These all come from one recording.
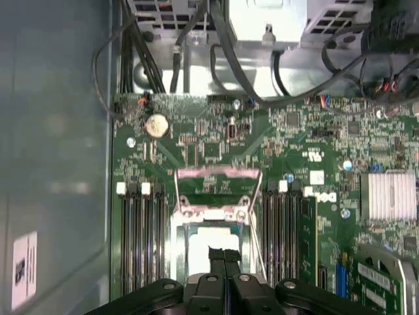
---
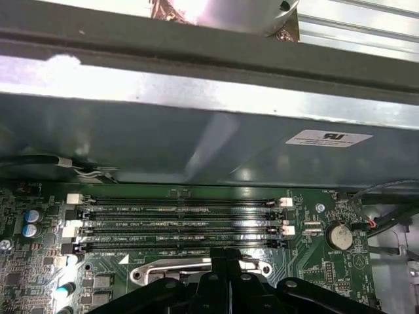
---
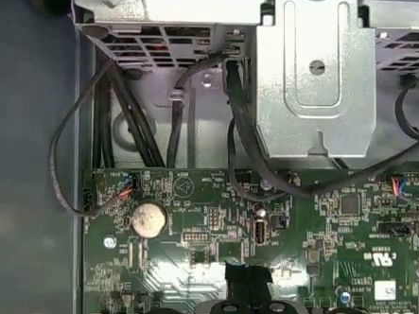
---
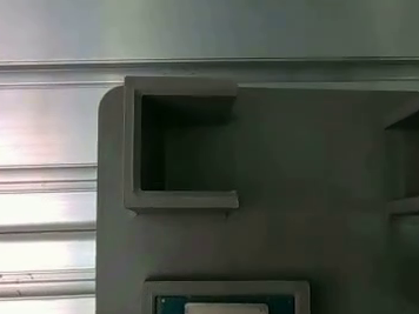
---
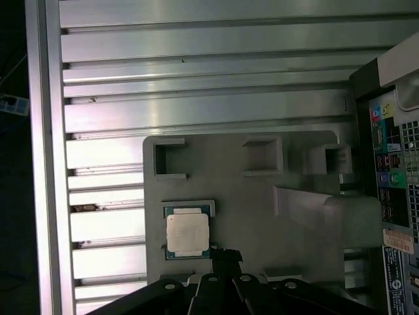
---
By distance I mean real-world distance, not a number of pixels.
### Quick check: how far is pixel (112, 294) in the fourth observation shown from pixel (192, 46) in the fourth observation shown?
About 9.9cm, straight-line.

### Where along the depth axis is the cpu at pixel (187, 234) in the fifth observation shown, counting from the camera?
Its depth is about 26.5cm.

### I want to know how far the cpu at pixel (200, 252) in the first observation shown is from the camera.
I'd estimate 22.4cm.

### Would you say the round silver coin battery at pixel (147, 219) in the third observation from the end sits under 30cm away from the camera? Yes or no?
yes

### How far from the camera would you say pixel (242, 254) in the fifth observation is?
It's about 28.1cm away.

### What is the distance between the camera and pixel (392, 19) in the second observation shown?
Approximately 33.1cm.

